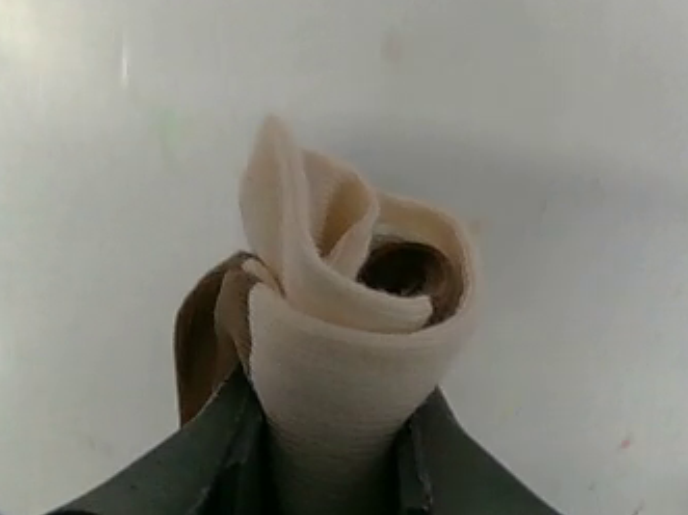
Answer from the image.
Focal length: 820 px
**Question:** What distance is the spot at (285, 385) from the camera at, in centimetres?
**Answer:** roughly 11.0 cm

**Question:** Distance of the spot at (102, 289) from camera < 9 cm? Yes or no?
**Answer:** no

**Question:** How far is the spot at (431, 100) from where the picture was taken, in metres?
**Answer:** roughly 0.231 m

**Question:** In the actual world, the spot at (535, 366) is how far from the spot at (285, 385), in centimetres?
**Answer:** roughly 16.1 cm

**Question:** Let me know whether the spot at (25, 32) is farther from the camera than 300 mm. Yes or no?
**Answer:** no

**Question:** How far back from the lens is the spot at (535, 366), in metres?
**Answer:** roughly 0.254 m

